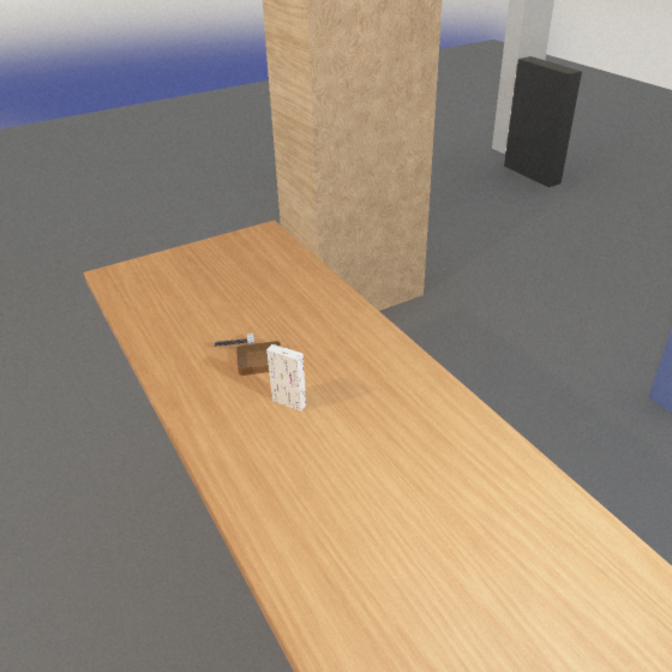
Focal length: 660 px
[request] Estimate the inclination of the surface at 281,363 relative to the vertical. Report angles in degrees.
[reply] 0
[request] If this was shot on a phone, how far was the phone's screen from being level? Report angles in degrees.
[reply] 54
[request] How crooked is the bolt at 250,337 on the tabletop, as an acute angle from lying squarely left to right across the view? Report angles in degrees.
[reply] 8
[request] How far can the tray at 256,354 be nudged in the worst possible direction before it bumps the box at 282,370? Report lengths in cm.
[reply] 7.1
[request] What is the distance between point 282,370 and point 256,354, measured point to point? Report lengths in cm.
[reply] 18.6
